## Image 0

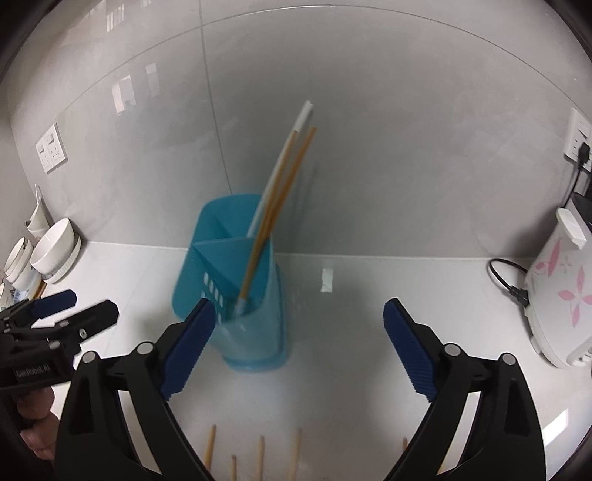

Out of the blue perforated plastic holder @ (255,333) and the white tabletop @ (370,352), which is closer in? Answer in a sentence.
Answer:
Depth-wise, of the blue perforated plastic holder @ (255,333) and the white tabletop @ (370,352), the nearer is the blue perforated plastic holder.
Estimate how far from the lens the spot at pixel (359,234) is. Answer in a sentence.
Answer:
From the lens, the spot at pixel (359,234) is about 31.5 cm away.
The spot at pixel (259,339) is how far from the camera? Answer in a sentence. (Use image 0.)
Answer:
The scene depth at the spot at pixel (259,339) is 17.8 cm.
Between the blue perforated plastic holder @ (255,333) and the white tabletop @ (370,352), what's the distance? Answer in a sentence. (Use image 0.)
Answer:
The straight-line distance between the blue perforated plastic holder @ (255,333) and the white tabletop @ (370,352) is 14.9 cm.
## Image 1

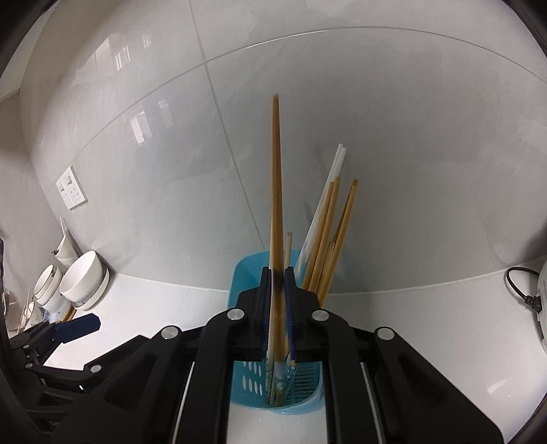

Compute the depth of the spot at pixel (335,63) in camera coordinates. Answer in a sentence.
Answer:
The z-distance from the camera to the spot at pixel (335,63) is 13.4 cm.
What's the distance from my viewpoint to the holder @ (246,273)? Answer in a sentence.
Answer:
The holder @ (246,273) is at a depth of 22.8 cm.
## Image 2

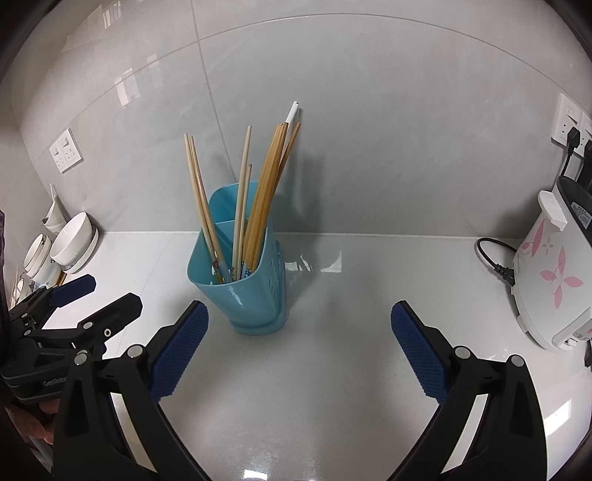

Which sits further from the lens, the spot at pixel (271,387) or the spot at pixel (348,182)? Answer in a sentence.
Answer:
When the spot at pixel (348,182) and the spot at pixel (271,387) are compared by camera distance, the farther is the spot at pixel (348,182).
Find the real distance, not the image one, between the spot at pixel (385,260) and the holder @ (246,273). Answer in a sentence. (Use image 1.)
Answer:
Measured point to point, the spot at pixel (385,260) and the holder @ (246,273) are 17.4 cm apart.
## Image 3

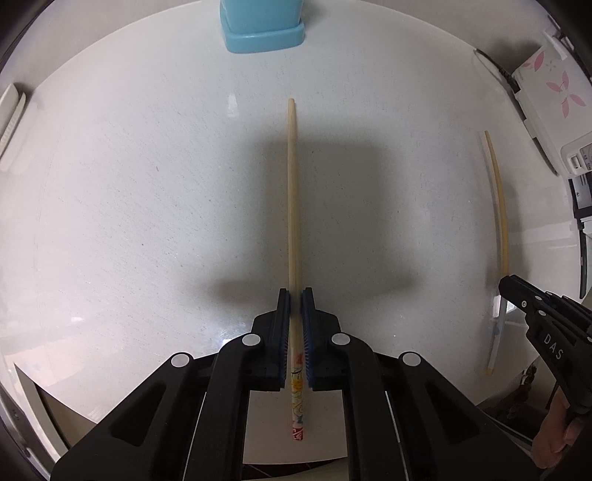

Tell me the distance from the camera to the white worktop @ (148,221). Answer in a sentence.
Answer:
The white worktop @ (148,221) appears at a camera distance of 12.8 cm.
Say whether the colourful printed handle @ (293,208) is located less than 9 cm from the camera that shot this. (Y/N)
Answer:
N
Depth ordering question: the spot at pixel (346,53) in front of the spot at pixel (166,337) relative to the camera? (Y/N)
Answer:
N
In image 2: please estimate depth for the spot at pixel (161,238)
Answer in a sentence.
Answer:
The spot at pixel (161,238) lies at roughly 44.0 cm from the camera.
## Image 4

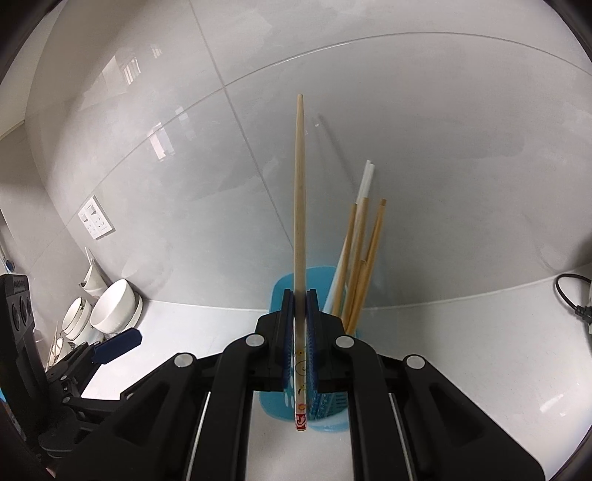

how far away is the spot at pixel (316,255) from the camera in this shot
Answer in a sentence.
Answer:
Measured from the camera, the spot at pixel (316,255) is 28.0 cm away.
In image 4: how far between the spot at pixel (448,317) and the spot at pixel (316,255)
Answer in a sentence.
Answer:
In the real scene, the spot at pixel (448,317) and the spot at pixel (316,255) are separated by 21.1 cm, point to point.
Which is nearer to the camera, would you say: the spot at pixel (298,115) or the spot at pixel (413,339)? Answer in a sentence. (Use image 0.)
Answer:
Comparing the spot at pixel (298,115) and the spot at pixel (413,339), the smaller distance from the camera belongs to the spot at pixel (413,339).
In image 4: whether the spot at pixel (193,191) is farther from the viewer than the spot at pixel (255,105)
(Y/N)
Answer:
Y
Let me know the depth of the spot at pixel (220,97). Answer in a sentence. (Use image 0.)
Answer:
The range from the camera to the spot at pixel (220,97) is 20.3 cm.
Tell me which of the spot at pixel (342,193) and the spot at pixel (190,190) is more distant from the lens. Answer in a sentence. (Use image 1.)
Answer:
Seen from the camera, of the spot at pixel (342,193) and the spot at pixel (190,190) the further one is the spot at pixel (190,190).
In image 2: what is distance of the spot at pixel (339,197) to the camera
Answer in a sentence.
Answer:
The spot at pixel (339,197) is at a depth of 33.4 cm.
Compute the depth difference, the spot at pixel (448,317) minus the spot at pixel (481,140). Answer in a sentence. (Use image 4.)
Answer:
Relative to the spot at pixel (481,140), the spot at pixel (448,317) is further back by 11.9 cm.
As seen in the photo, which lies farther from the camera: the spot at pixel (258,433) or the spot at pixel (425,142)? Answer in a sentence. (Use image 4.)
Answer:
In terms of distance to the camera, between the spot at pixel (258,433) and the spot at pixel (425,142) the larger belongs to the spot at pixel (258,433).
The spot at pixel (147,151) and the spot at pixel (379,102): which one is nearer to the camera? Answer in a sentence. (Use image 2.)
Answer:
Checking the spot at pixel (147,151) against the spot at pixel (379,102), the one with less depth is the spot at pixel (379,102).
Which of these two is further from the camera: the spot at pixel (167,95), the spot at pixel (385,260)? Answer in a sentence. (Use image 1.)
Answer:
Of the spot at pixel (167,95) and the spot at pixel (385,260), the one with the larger depth is the spot at pixel (385,260).
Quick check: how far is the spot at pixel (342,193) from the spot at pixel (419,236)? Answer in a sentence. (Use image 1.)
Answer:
Going straight from the spot at pixel (342,193) to the spot at pixel (419,236) covers 11.5 cm.
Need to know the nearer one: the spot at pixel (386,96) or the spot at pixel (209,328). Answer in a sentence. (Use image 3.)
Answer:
Measured from the camera, the closer of the spot at pixel (386,96) and the spot at pixel (209,328) is the spot at pixel (209,328).
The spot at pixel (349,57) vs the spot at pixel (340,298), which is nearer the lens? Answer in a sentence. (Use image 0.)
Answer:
Of the spot at pixel (349,57) and the spot at pixel (340,298), nearest the camera position is the spot at pixel (349,57).
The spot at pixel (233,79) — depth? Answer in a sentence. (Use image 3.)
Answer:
The spot at pixel (233,79) appears at a camera distance of 14.5 cm.
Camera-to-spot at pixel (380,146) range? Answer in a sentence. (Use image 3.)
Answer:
The distance between the lens and the spot at pixel (380,146) is 14.8 cm.
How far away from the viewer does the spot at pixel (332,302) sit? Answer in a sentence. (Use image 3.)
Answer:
In camera coordinates, the spot at pixel (332,302) has a depth of 13.4 cm.
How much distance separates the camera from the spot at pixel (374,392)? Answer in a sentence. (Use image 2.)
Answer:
In camera coordinates, the spot at pixel (374,392) has a depth of 21.9 cm.
